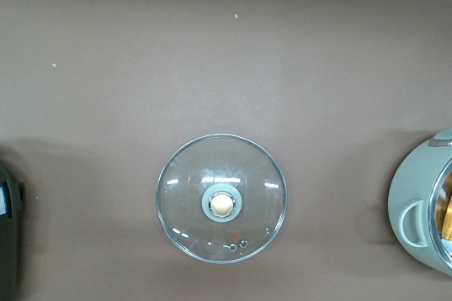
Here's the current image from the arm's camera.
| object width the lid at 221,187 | 238 mm |
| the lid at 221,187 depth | 574 mm |
